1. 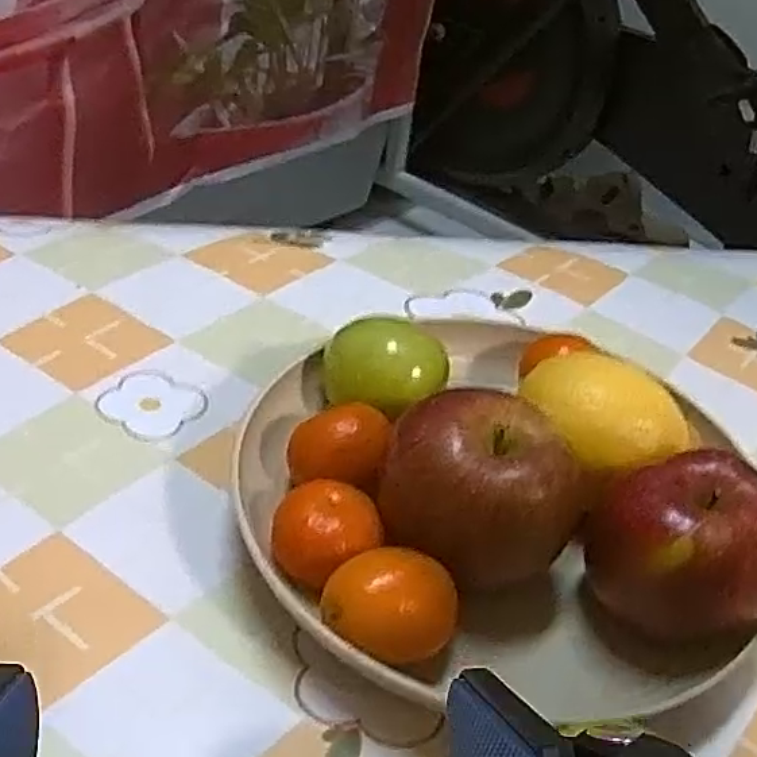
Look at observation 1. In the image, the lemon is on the right.
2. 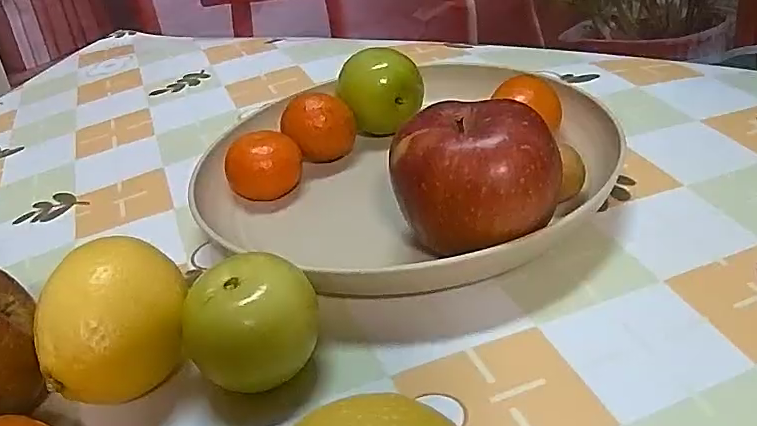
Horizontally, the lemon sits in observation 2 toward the left.
